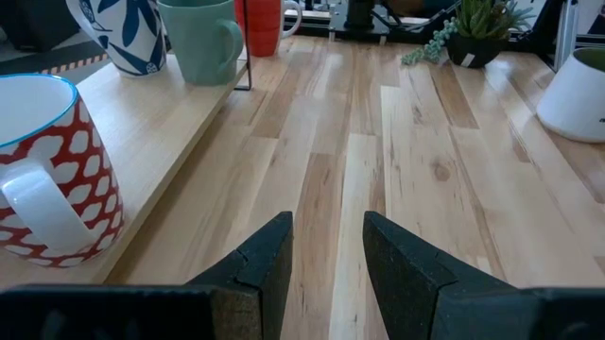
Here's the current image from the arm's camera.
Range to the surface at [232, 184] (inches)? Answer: 13 in
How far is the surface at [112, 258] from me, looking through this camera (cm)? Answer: 22 cm
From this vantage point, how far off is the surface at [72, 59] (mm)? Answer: 2532 mm
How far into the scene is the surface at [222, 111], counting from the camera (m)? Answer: 0.43 m
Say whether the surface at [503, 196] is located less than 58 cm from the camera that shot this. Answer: Yes
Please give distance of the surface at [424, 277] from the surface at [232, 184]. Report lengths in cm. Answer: 28 cm
